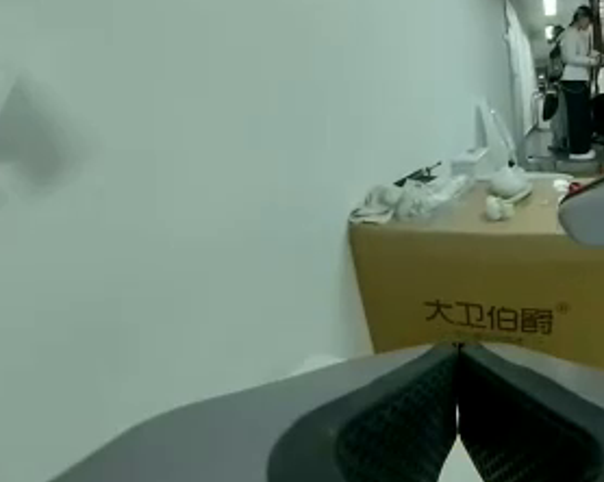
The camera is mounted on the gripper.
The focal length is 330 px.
Point (385, 333) appears at a camera distance of 100.2 centimetres.
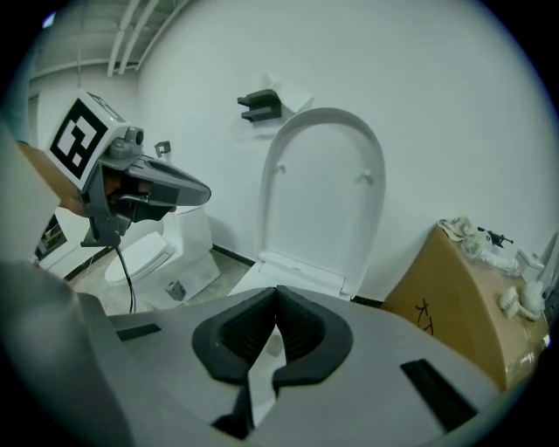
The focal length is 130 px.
Point (326, 227) appears at a camera distance of 39.8 centimetres.
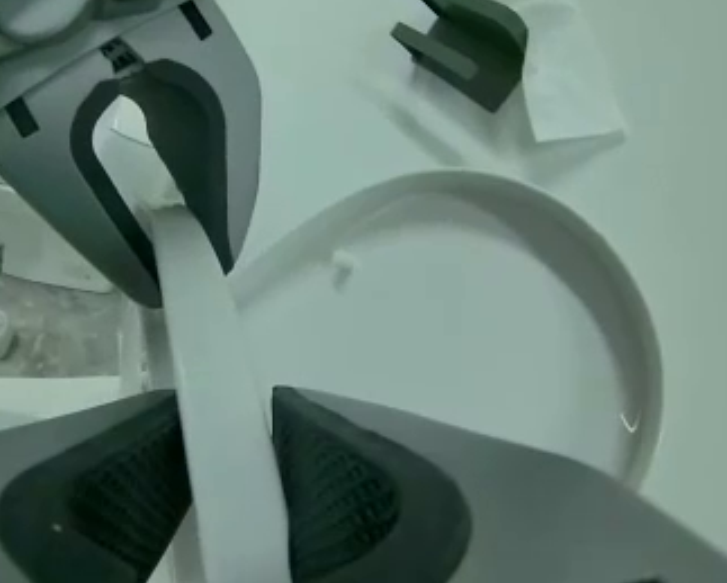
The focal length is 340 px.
Point (210, 221) appears at a camera distance of 12.8 centimetres.
